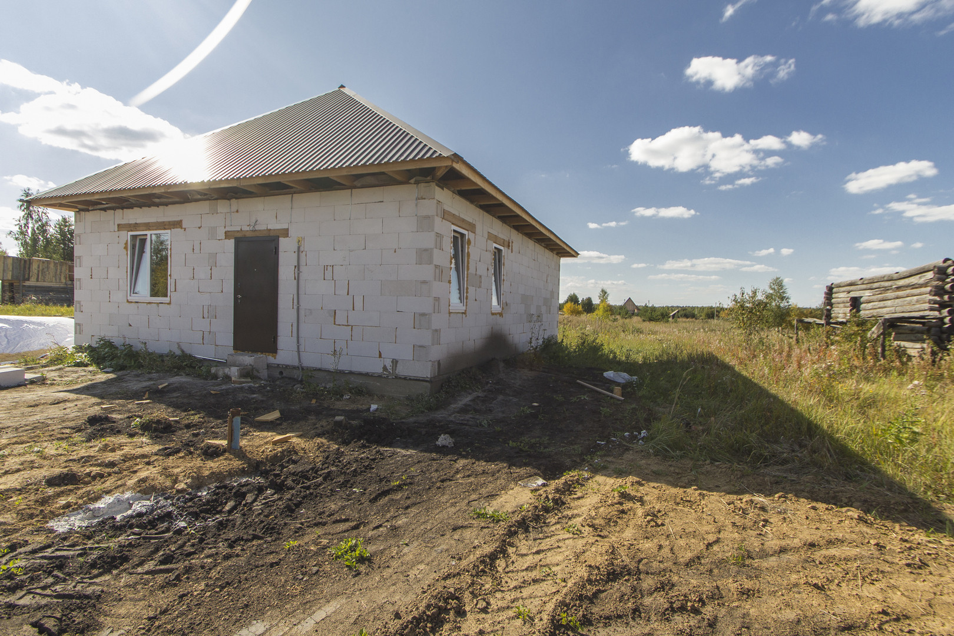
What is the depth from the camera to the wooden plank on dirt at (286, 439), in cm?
471.9
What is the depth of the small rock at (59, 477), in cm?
353.3
